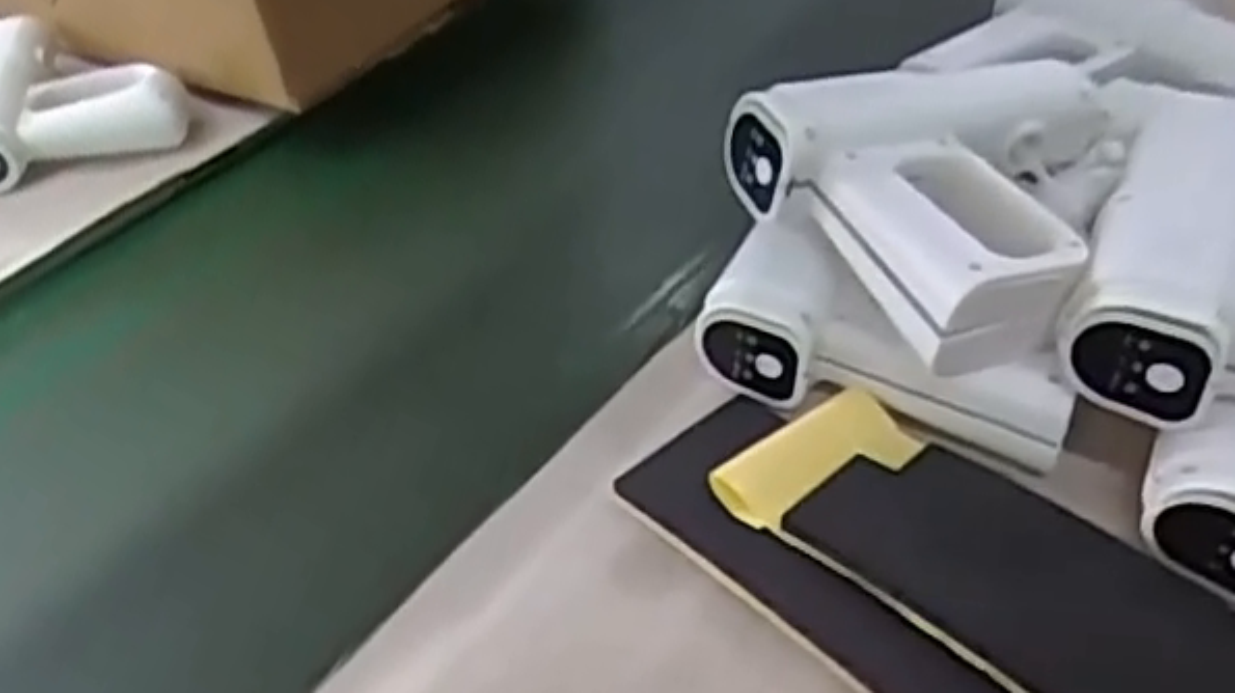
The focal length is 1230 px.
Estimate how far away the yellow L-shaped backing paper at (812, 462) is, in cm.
58.7
